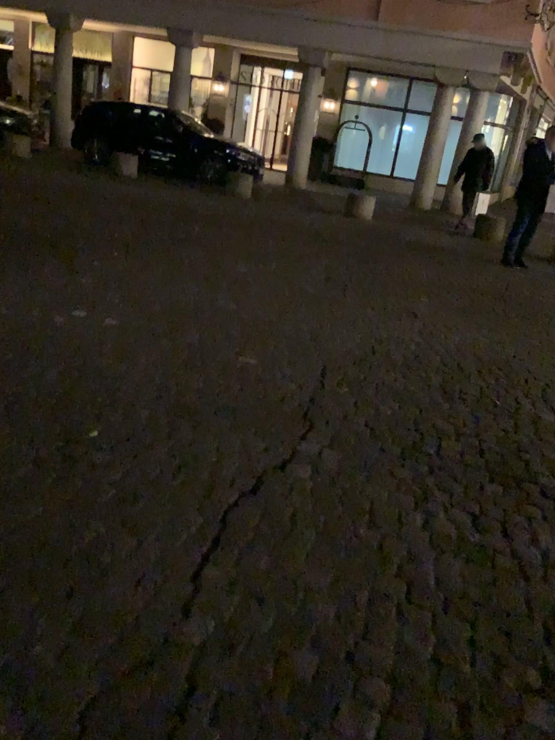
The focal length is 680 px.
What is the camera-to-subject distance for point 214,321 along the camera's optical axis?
4203mm

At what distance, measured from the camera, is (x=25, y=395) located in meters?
2.76

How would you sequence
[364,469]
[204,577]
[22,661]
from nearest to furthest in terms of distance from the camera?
1. [22,661]
2. [204,577]
3. [364,469]

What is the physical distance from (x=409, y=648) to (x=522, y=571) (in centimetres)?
62

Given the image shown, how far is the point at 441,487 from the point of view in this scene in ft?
8.62

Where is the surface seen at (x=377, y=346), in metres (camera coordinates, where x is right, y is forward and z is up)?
(0.63, 4.25, 0.14)

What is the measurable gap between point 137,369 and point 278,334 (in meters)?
1.18

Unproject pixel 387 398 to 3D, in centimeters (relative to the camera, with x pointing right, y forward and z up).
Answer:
(55, 343, -14)

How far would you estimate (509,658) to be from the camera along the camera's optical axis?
1776 mm

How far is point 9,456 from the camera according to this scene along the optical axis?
2.31m

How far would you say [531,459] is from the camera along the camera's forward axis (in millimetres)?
3048

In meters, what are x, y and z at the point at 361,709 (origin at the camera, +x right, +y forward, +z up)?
(0.19, 1.53, -0.76)

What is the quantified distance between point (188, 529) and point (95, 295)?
8.35 feet

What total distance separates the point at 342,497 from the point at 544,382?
7.37ft

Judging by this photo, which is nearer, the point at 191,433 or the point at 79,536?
the point at 79,536

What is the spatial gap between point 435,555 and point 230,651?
82 cm

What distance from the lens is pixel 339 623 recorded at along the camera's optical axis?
5.90 feet

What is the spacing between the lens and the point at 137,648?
1.60 metres

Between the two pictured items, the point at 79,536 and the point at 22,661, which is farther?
the point at 79,536

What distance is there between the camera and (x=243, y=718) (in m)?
1.46

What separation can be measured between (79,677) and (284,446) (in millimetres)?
1375

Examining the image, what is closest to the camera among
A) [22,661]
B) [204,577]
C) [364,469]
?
[22,661]
